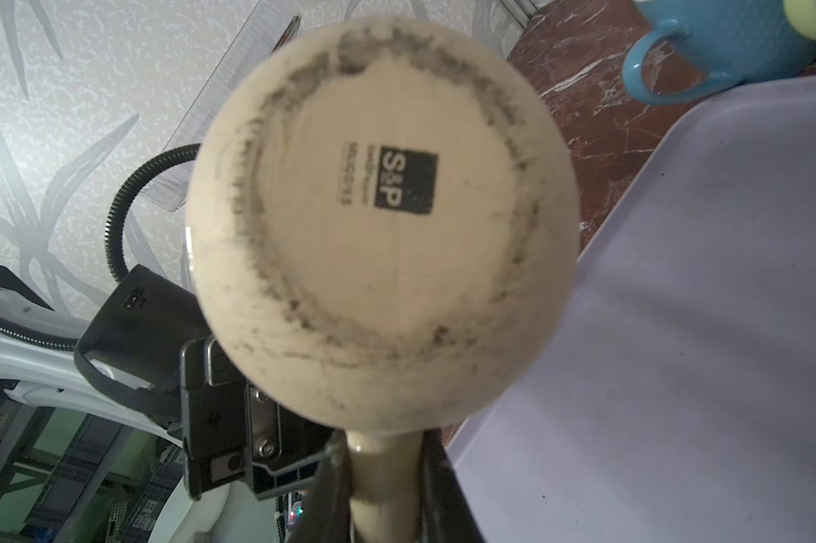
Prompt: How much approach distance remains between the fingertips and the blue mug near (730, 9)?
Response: Measured along the approach axis, the fingertips are short of the blue mug near (730, 9) by 173 mm.

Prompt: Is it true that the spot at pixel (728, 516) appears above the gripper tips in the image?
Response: No.

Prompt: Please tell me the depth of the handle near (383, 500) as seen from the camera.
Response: In this image, the depth of the handle near (383, 500) is roughly 67 mm.

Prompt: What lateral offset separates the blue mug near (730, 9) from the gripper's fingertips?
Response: The arm's lateral step to align the jaws with the blue mug near (730, 9) is 206 mm to the right.

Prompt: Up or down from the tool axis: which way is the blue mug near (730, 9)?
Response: To aim directly at the blue mug near (730, 9), the end effector must shift, in its own frame, up.

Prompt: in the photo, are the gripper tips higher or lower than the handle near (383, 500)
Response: In the photo, the gripper tips appear higher than the handle near (383, 500).

